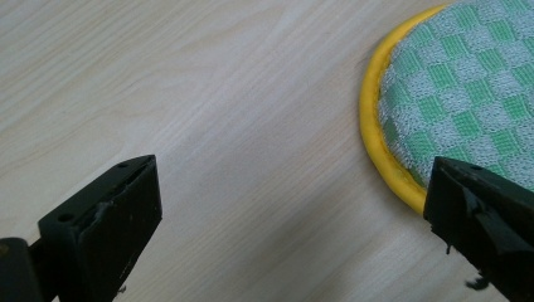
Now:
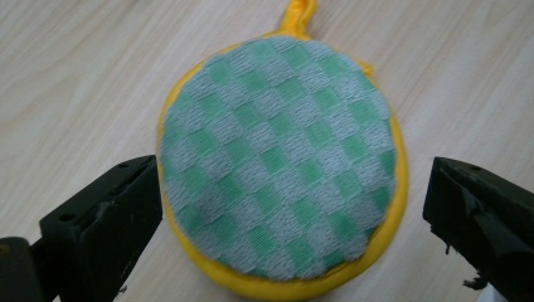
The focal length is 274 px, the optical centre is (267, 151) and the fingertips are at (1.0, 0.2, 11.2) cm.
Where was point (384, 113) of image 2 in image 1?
out of view
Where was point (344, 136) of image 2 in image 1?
out of view
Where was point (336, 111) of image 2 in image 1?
out of view
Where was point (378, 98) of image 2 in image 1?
out of view
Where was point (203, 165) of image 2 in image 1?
[441, 97]
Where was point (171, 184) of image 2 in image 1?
[406, 109]
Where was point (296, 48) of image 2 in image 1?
out of view
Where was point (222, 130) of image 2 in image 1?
[464, 69]
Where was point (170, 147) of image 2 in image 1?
[409, 75]
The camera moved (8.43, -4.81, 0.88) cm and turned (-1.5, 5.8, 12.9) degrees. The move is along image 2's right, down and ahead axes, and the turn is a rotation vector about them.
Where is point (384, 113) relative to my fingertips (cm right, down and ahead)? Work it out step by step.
Same point in image 1: out of view, so can't triangulate
Depth ~ 11.9 cm
Right of the camera = (x - centre x) * depth / focal length = (384 - 267) * 11.9 / 274 = 5.1 cm
Down from the camera = (y - centre y) * depth / focal length = (113 - 151) * 11.9 / 274 = -1.7 cm
From the fingertips = (right, down, depth) - fingertips = (5.1, -1.7, 11.9) - (1.0, 0.2, 11.2) = (4.1, -1.9, 0.7) cm
Would the fingertips close on that exact spot? maybe
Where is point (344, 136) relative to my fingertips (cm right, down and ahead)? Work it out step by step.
Same point in image 1: out of view, so can't triangulate
Depth ~ 11.7 cm
Right of the camera = (x - centre x) * depth / focal length = (344 - 267) * 11.7 / 274 = 3.3 cm
Down from the camera = (y - centre y) * depth / focal length = (136 - 151) * 11.7 / 274 = -0.6 cm
From the fingertips = (right, down, depth) - fingertips = (3.3, -0.6, 11.7) - (1.0, 0.2, 11.2) = (2.3, -0.8, 0.5) cm
Would the fingertips close on that exact spot? maybe
